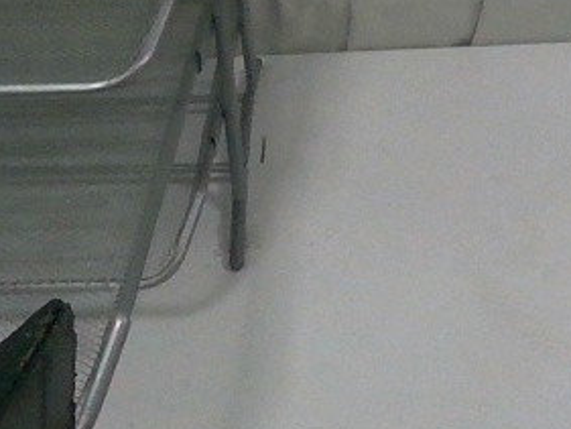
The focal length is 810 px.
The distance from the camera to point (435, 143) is 62.0 cm.
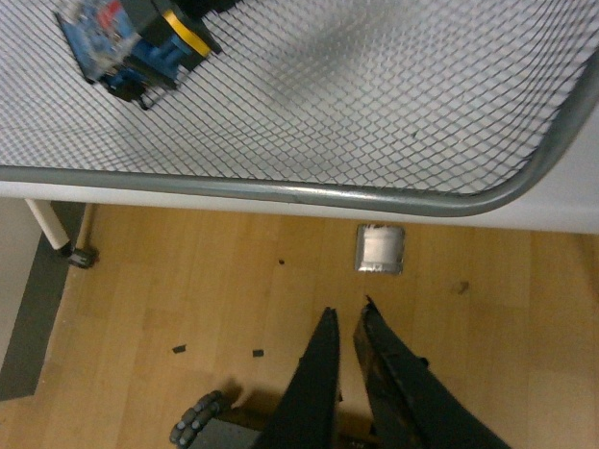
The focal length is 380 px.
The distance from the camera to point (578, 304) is 80.1 cm.
